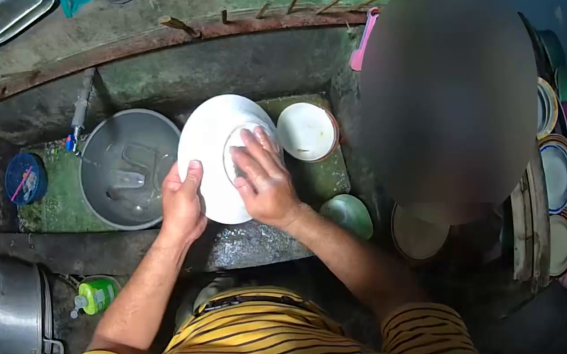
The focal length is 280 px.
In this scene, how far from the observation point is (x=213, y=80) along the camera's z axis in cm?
74.5

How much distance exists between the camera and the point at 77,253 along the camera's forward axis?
61.9cm

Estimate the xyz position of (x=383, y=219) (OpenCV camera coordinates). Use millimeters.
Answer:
(280, 121, 728)

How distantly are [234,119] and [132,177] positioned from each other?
57.6 cm

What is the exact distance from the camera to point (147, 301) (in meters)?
0.339

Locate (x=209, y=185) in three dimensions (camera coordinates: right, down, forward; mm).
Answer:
(-114, 14, 418)

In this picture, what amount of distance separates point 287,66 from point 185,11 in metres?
0.379

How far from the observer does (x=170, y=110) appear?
82.8cm

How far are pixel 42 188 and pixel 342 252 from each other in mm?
1125

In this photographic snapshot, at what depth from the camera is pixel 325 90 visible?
3.168 ft

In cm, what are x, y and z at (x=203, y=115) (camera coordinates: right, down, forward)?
(-12.7, -9.9, 42.1)

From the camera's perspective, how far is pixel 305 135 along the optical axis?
0.935 metres

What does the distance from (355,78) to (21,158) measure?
1.335 m

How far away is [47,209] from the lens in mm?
798

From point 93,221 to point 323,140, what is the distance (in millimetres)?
888

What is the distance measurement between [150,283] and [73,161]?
81.5 cm

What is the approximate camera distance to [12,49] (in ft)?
1.120

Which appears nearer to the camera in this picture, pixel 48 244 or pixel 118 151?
pixel 48 244

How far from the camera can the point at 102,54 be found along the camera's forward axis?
1.518 ft
